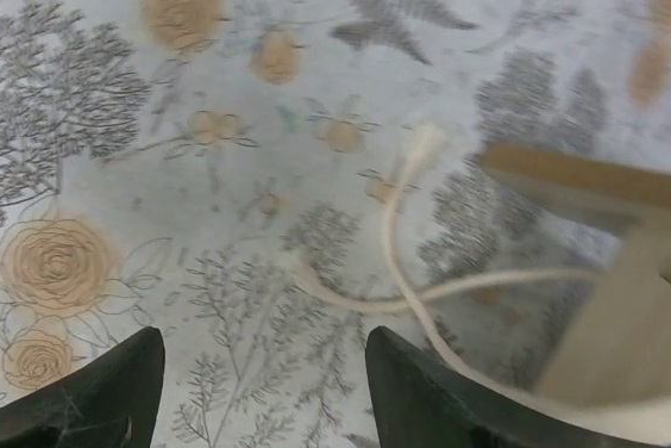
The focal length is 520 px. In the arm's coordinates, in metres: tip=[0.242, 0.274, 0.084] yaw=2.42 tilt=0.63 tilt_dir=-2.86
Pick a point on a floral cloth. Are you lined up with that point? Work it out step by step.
Floral cloth: at (70, 154)
Going straight down, the gripper lands at: (199, 258)
Offset right in the image ≈ -0.045 m
Offset up in the image ≈ 0.046 m
Image right, in the arm's axes = (cos(yaw), sin(yaw)) = (cos(2.42), sin(2.42)) = (-0.751, 0.661)
Image up, in the arm's axes = (-sin(yaw), cos(yaw)) = (-0.661, -0.751)
Move = offset right × image right + offset up × image up = -0.045 × (-0.751, 0.661) + 0.046 × (-0.661, -0.751) = (0.003, -0.064) m
New position = tip + move = (0.242, 0.274) + (0.003, -0.064) = (0.245, 0.210) m
Length of the move = √(0.003² + (-0.064)²) = 0.064 m
Lined up (within 0.02 m)? 0.064 ≥ 0.02, so no
